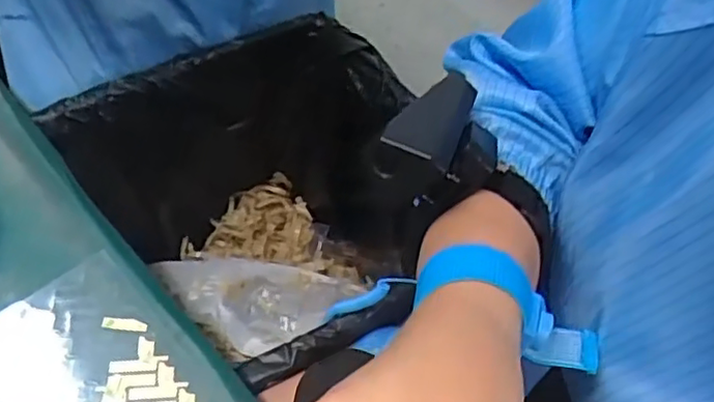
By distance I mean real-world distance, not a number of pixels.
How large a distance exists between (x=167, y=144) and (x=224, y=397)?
409mm

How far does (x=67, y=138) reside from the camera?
0.584 metres

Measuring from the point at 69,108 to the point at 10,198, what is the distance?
0.817 feet

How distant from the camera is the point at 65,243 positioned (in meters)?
0.330

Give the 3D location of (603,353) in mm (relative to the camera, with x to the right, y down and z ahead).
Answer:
(101, 63, 267)

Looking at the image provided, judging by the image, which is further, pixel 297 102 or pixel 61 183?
pixel 297 102

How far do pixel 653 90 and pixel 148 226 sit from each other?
0.588 meters

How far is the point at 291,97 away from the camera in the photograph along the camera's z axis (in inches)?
26.03

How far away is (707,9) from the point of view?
214 millimetres

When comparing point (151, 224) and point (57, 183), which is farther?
point (151, 224)

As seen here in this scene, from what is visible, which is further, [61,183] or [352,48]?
[352,48]

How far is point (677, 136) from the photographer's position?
0.803ft

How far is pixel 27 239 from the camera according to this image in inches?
13.08

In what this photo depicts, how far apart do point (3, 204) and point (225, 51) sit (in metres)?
0.321

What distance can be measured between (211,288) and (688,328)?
1.870 ft

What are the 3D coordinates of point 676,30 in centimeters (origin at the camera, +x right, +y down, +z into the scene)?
(10.7, -5.7, 22.2)

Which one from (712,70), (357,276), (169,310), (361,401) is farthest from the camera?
(357,276)

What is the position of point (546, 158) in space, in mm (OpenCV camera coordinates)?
(89, -20, 308)

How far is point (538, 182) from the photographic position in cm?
30.9

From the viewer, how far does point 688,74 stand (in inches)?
9.11

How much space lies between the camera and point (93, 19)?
58.9cm

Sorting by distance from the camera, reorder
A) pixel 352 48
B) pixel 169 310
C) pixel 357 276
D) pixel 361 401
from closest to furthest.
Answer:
pixel 361 401 < pixel 169 310 < pixel 352 48 < pixel 357 276

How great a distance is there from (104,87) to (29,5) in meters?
0.111
